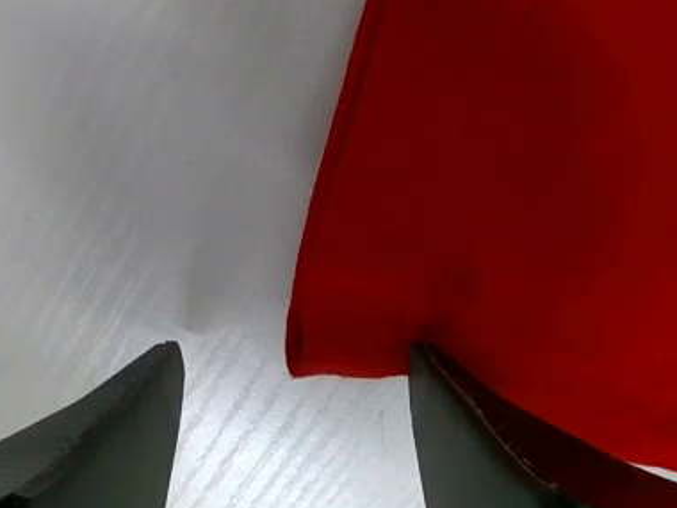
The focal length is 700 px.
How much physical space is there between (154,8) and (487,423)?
91mm

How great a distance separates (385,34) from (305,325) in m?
0.062

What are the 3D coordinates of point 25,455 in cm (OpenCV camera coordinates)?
(-3.9, 2.5, 8.4)

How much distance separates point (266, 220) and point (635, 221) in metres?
0.071

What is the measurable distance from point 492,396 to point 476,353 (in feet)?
0.128

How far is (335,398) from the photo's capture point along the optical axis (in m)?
0.158

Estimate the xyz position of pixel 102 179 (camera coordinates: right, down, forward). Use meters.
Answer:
(-0.048, -0.015, 0.139)

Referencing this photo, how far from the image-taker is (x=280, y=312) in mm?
150

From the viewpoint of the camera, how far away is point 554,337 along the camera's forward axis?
0.148 metres

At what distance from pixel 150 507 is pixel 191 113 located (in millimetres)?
72

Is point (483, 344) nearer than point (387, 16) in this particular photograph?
No

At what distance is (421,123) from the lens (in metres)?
0.131

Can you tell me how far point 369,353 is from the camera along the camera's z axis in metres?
0.152

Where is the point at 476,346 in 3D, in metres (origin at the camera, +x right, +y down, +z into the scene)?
(0.029, 0.020, 0.150)

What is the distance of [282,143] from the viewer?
0.134 meters

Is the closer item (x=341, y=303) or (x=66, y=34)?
(x=66, y=34)

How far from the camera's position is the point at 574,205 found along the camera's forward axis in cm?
13.6

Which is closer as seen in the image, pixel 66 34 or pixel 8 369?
pixel 66 34

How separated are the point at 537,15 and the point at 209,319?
8.8 centimetres

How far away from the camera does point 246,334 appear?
152 millimetres

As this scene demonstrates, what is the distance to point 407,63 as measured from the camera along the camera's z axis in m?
0.127
